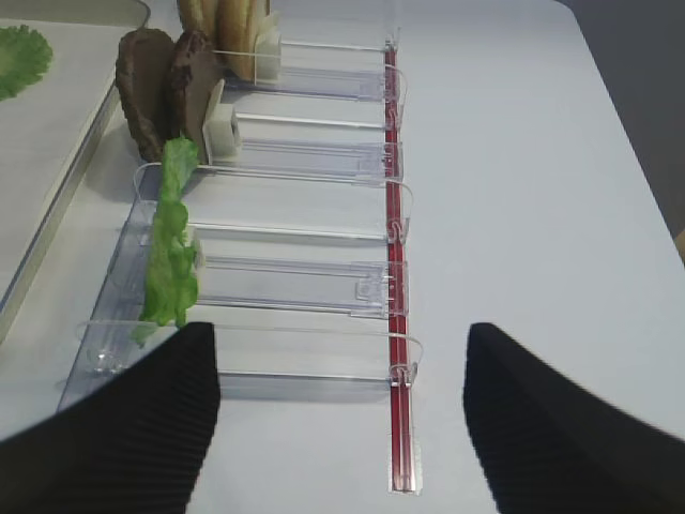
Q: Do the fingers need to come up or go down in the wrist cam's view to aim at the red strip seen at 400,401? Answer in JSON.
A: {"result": "down"}
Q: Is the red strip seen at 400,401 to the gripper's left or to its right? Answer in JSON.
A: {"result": "right"}
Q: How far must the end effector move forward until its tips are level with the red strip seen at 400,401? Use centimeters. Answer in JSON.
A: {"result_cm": 13.7}
